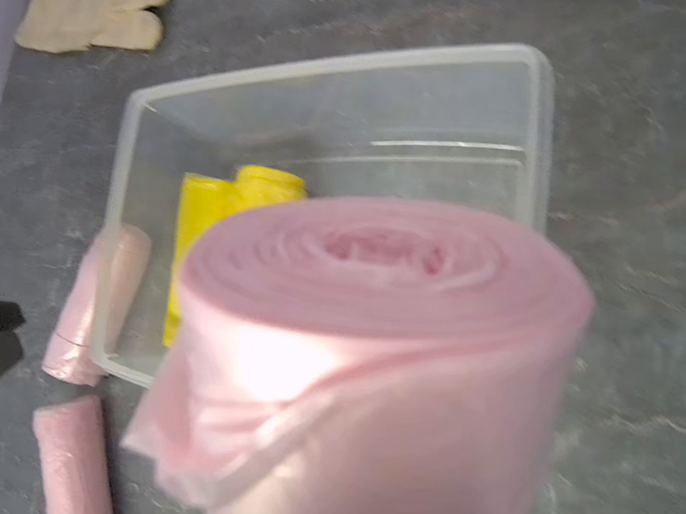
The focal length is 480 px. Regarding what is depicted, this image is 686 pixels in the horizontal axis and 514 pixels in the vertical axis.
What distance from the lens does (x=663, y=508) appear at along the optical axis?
10.00 inches

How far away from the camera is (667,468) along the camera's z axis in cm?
25.7

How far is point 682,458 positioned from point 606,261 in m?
0.109

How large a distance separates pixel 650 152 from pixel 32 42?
0.659 meters

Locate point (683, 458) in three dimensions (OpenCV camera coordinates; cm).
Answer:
(18.5, 10.3, 25.4)

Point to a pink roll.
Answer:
(372, 401)

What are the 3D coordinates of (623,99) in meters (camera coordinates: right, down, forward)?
(0.170, -0.087, 0.301)

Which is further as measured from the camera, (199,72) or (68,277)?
(68,277)

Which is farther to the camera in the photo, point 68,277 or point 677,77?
point 68,277

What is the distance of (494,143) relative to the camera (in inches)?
13.03

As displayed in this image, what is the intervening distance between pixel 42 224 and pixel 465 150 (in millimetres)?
473

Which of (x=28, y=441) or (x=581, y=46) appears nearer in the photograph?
(x=581, y=46)

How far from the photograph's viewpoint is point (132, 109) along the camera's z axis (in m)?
0.366

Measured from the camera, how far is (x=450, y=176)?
34.3 centimetres

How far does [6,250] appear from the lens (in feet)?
1.898

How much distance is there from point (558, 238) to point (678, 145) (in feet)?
0.260

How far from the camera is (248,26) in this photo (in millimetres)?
452

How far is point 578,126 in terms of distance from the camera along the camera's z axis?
0.310 m
